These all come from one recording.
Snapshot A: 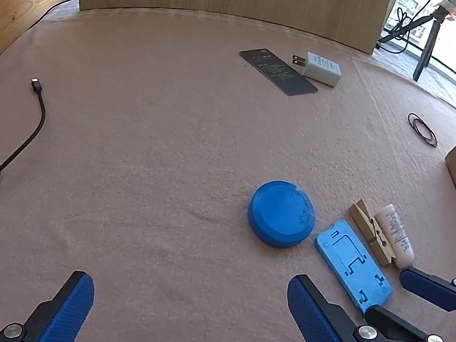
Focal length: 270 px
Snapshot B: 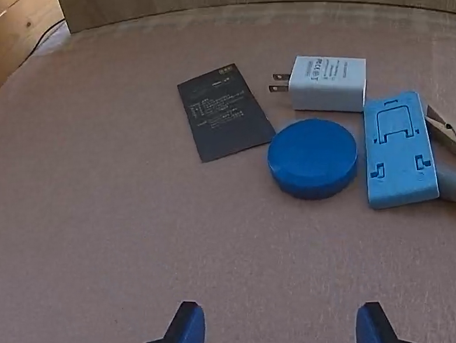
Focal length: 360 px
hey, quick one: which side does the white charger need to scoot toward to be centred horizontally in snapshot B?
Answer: left
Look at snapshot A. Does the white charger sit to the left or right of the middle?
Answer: right
